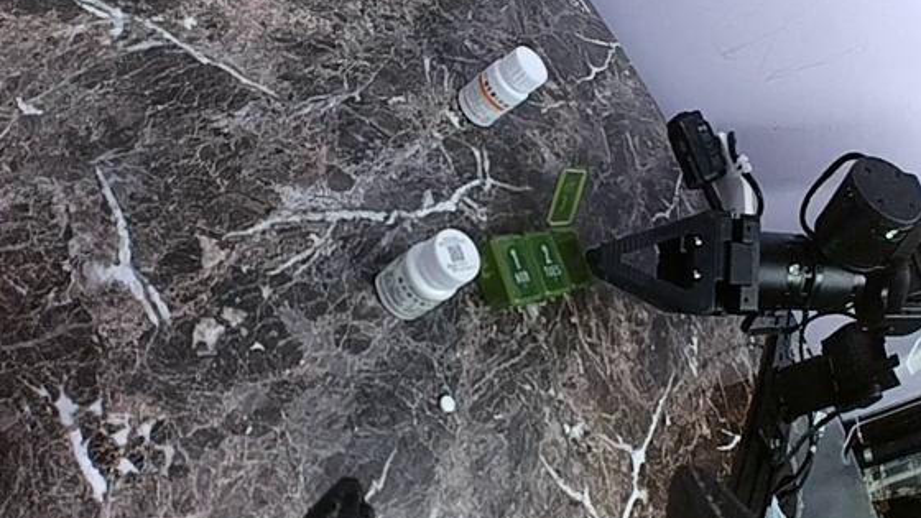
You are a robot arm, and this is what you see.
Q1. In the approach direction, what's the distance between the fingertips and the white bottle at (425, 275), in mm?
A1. 151 millimetres.

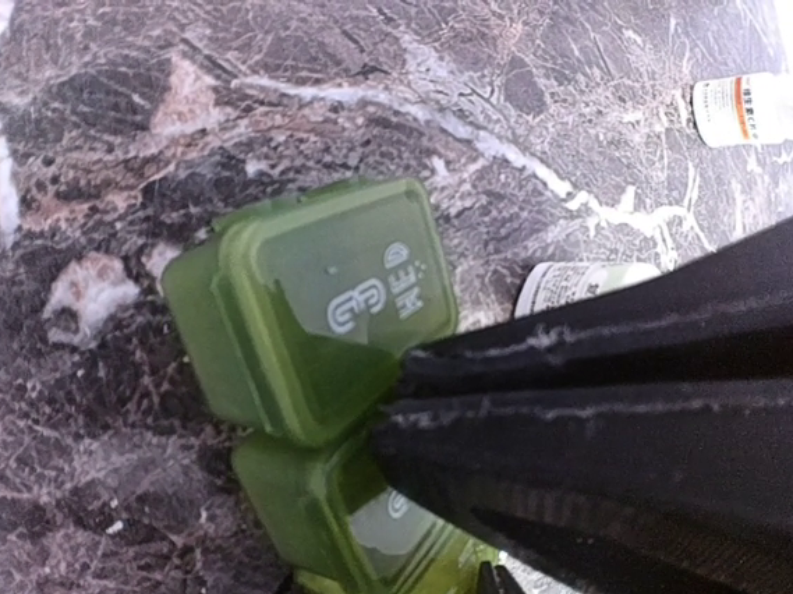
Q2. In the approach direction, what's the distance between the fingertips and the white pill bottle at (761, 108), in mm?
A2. 109 millimetres.

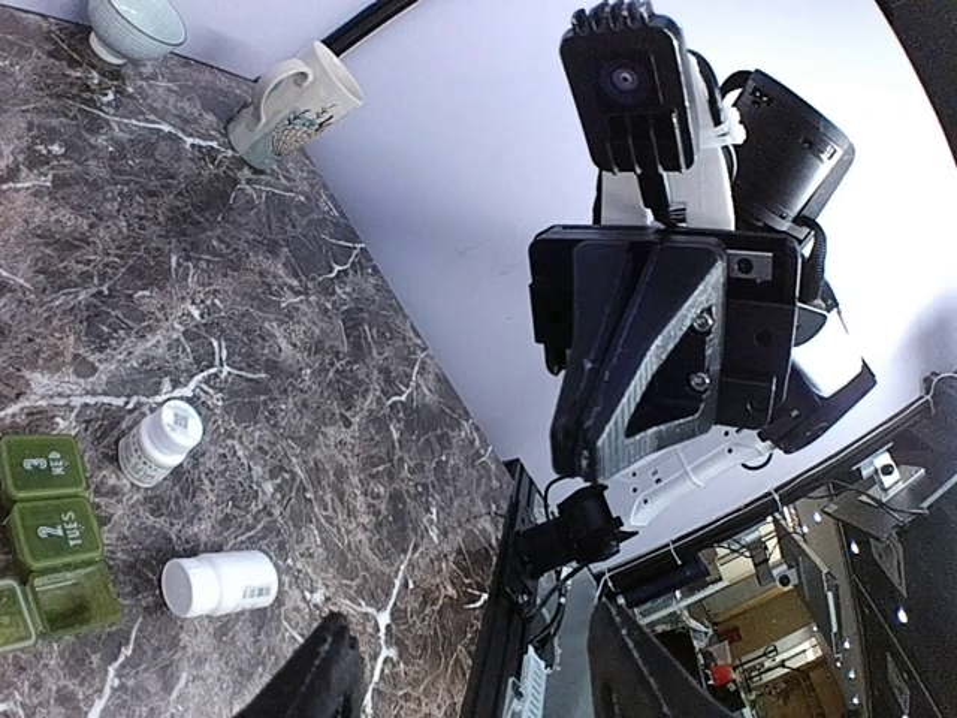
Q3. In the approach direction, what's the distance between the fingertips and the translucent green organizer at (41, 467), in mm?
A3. 67 millimetres.

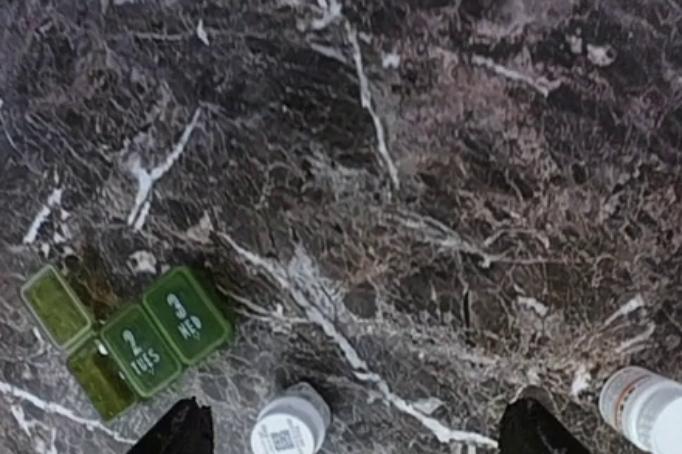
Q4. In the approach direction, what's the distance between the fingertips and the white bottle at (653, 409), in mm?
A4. 53 millimetres.

